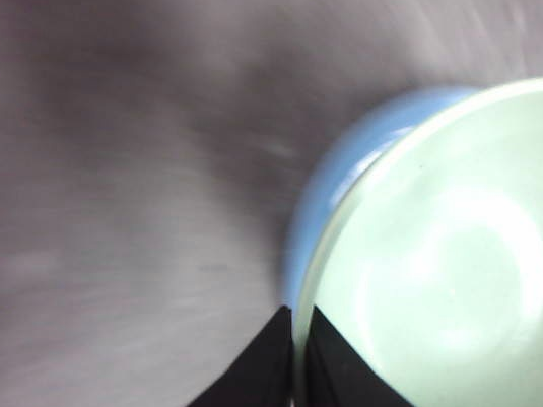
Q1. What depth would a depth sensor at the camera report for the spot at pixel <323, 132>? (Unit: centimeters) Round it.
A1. 25

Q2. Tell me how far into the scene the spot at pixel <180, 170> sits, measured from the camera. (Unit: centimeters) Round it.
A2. 23

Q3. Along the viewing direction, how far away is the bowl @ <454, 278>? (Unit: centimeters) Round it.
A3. 17

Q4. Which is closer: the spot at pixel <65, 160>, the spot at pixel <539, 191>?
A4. spot at pixel <539, 191>

